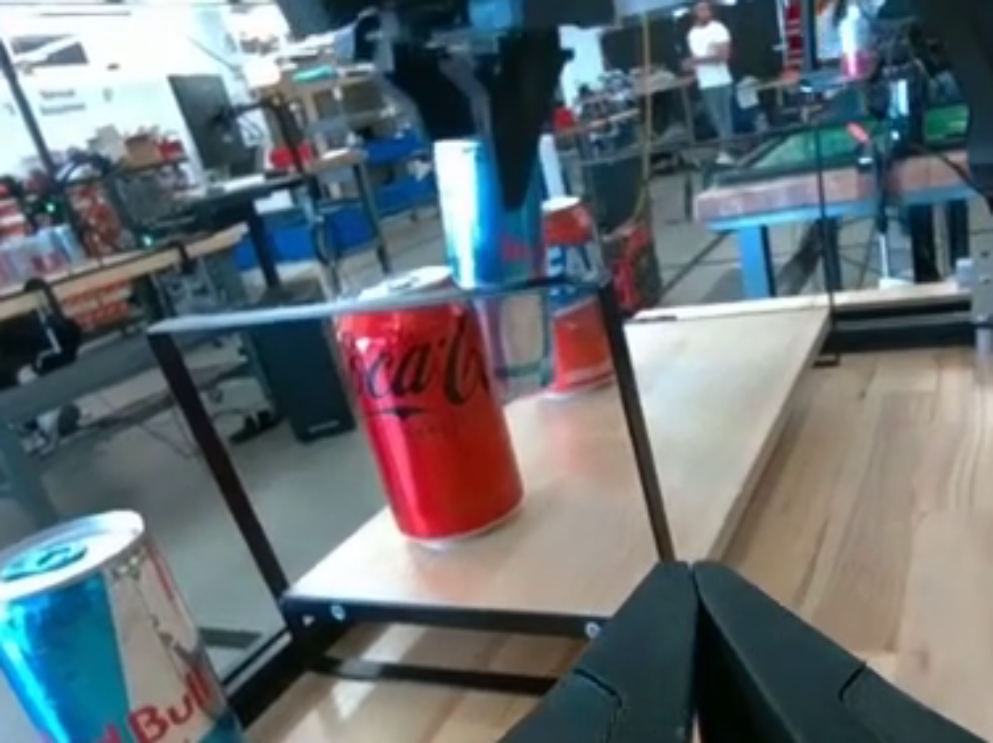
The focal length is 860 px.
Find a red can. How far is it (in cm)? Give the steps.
Location: (414, 354)
Edges: (366, 428), (491, 387)
Size in pixels = √((491 − 366)² + (428 − 387)²) = 132 px
Physical size ≈ 6.0 cm
Depth = focal length × physical size / size in pixels = 860 × 6.0 / 132 = 39.1 cm
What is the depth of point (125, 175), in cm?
329.4
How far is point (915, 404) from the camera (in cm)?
57.2
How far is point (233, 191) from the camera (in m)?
3.58
